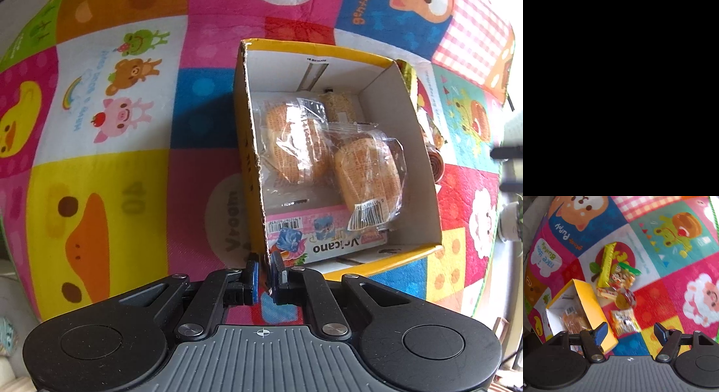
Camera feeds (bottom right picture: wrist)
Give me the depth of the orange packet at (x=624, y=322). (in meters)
approx. 0.26 m
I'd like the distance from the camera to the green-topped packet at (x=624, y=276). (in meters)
approx. 0.27 m
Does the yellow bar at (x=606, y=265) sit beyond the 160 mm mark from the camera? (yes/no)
yes
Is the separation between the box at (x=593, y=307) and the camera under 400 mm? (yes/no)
yes
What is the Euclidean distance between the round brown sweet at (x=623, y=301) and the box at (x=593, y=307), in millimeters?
approx. 76 mm
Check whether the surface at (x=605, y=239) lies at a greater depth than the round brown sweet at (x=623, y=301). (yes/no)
yes
